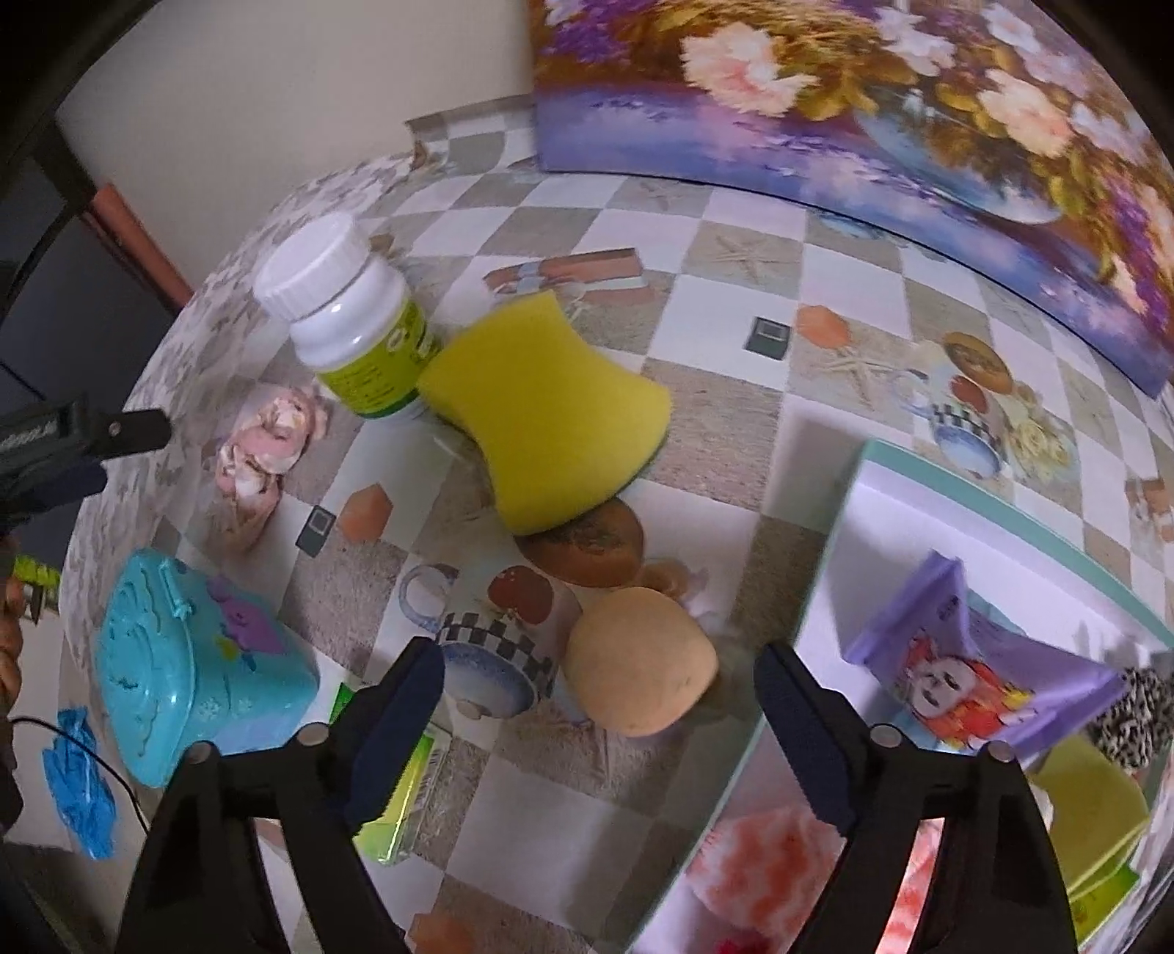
The tan rounded sponge at (637, 664) is approximately 48 millimetres in width.
Of the purple packet at (968, 664) and the green label at (376, 382), the camera is farther from the green label.
The tan rounded sponge at (637, 664) sits 142 millimetres from the camera.
The purple packet at (968, 664) lies at a distance from the green label at (376, 382) of about 235 millimetres.
